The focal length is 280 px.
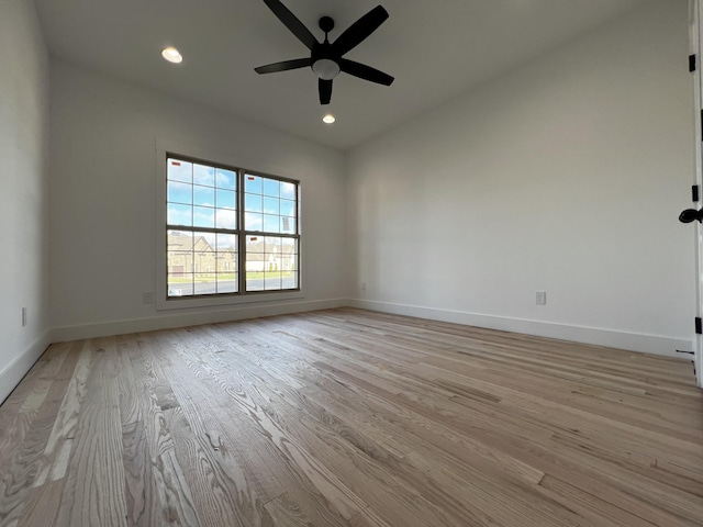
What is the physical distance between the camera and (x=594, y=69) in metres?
2.46

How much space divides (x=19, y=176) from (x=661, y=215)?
458 centimetres

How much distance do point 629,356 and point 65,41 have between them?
211 inches

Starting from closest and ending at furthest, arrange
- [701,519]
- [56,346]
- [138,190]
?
[701,519] < [56,346] < [138,190]

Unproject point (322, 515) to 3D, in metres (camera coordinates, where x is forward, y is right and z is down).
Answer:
(0.78, -0.08, 0.69)

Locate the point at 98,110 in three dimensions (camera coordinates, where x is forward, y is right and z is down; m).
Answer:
(2.93, -2.61, -1.58)

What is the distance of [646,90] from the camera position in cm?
223

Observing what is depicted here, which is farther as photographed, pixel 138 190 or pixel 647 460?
pixel 138 190

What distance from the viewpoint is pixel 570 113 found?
258cm

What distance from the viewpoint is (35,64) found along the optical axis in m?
2.23

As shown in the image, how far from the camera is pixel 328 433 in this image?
1174 mm

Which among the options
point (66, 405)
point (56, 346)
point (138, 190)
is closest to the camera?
point (66, 405)

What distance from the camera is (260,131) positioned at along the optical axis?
4.04 metres

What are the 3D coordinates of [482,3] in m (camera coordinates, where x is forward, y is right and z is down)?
(2.21, 1.02, -2.02)

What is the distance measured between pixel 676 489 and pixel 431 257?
2.93m

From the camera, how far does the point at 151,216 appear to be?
10.5 feet

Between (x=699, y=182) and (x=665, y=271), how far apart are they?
92cm

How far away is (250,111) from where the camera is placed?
3.70m

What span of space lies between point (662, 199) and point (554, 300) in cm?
109

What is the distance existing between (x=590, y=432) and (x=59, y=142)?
4511 millimetres

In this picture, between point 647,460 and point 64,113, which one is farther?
point 64,113

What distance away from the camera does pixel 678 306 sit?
6.91 ft
